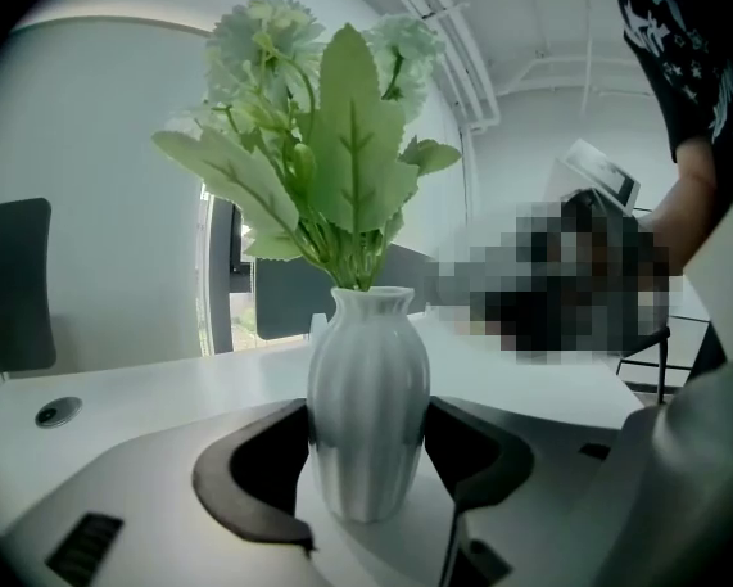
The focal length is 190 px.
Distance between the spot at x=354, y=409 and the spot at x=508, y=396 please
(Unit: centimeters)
around 23.2 cm
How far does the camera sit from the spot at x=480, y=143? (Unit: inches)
around 67.6 in
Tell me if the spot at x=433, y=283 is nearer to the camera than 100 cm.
yep
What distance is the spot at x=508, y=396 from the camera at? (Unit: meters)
around 0.193 m
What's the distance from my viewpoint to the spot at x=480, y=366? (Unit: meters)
around 0.289 m
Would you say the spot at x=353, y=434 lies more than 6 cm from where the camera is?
yep
